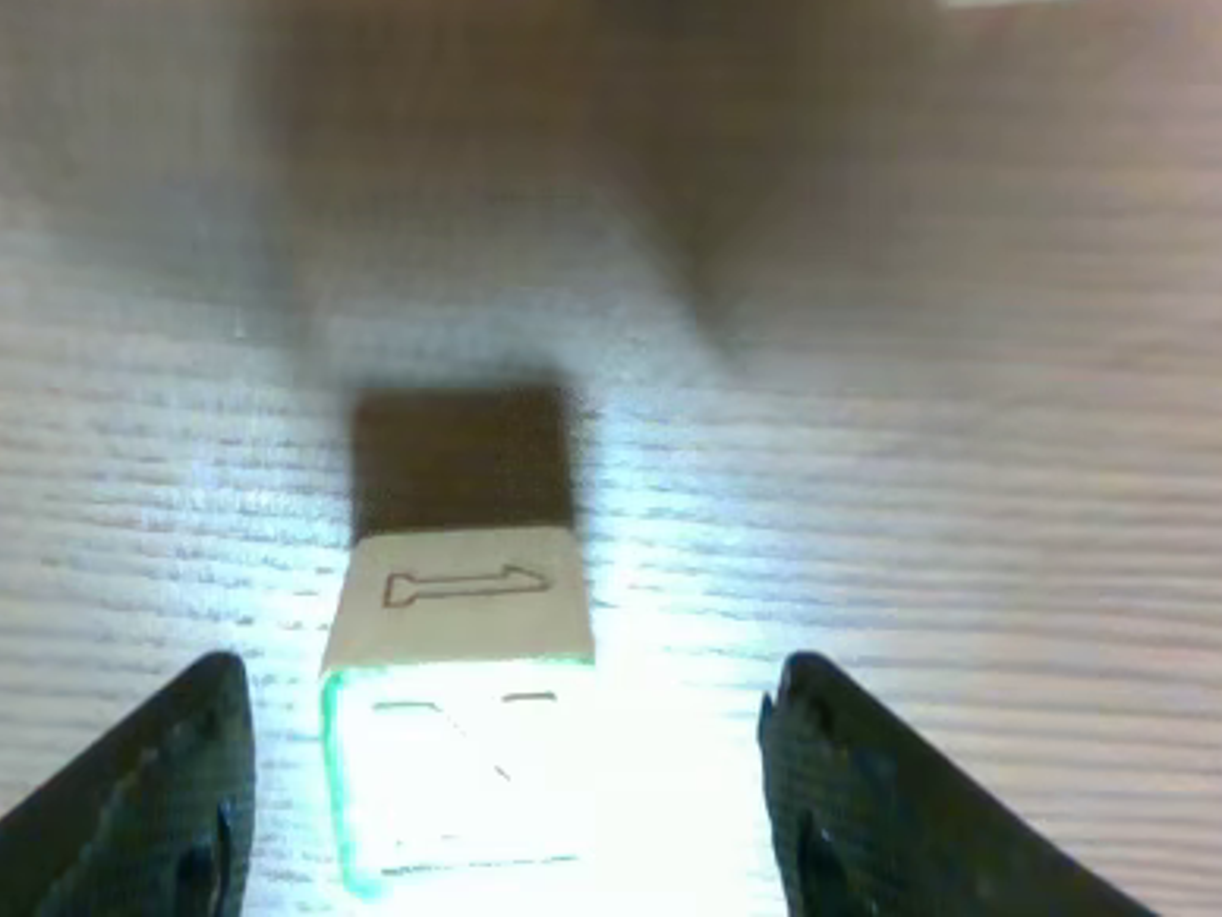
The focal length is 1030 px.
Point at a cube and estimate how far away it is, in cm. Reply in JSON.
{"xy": [455, 679], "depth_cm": 10.6}
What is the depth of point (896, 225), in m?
0.12
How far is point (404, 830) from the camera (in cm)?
11.1
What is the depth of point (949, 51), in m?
0.12
